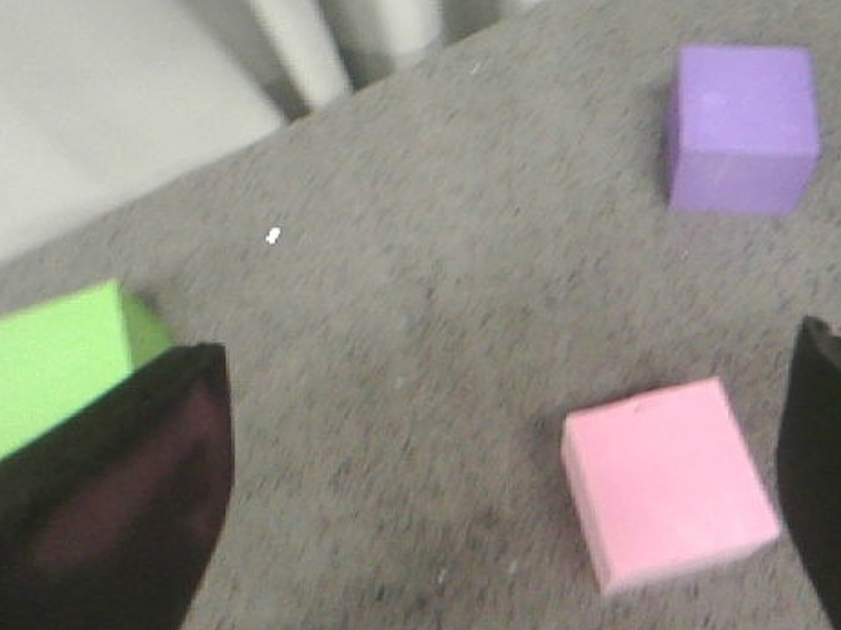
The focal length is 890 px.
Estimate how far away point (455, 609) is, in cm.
36.3
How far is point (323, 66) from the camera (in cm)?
47.3
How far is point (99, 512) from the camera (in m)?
0.078
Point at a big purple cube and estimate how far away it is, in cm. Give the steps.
Position in the image: (743, 113)
Opposite edges: (744, 46), (744, 212)
Apparent size = 212 - 46 = 166 px
Real size ≈ 7.9 cm
Distance from the camera = focal length × real size / apparent size = 890 × 7.9 / 166 = 42.4 cm
